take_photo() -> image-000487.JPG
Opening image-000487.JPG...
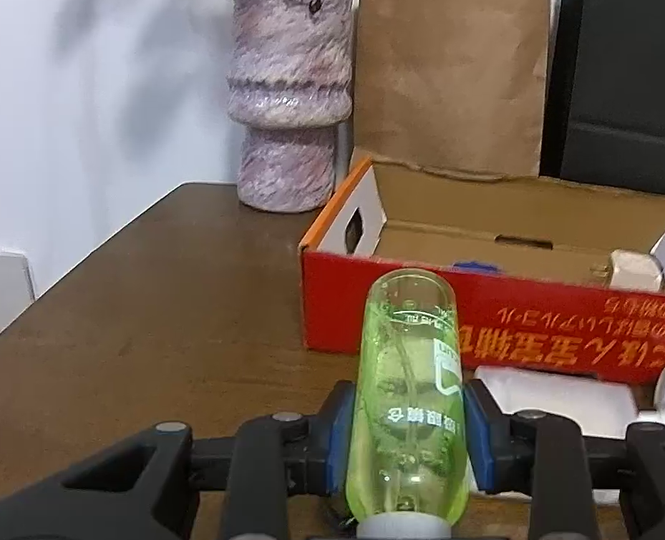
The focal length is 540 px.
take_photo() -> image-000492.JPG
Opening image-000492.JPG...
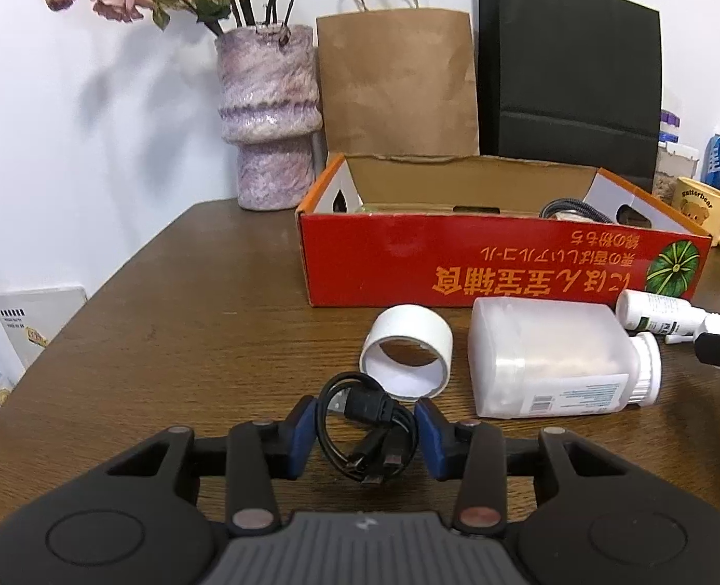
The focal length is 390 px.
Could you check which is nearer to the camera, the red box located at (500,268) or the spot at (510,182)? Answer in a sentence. The nearer to the camera, of the red box located at (500,268) and the spot at (510,182), is the red box located at (500,268).
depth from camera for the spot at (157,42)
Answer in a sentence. The range from the camera to the spot at (157,42) is 463 millimetres.
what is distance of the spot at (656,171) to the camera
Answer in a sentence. The z-distance from the camera to the spot at (656,171) is 436 millimetres.
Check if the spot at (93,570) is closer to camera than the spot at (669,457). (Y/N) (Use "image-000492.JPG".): Y
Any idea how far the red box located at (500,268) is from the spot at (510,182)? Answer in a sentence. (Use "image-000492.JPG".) Going straight from the red box located at (500,268) to the spot at (510,182) covers 238 millimetres.
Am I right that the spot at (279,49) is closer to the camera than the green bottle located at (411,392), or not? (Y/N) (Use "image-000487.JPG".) N
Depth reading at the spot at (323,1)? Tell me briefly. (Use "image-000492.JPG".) The spot at (323,1) sits 441 millimetres from the camera.
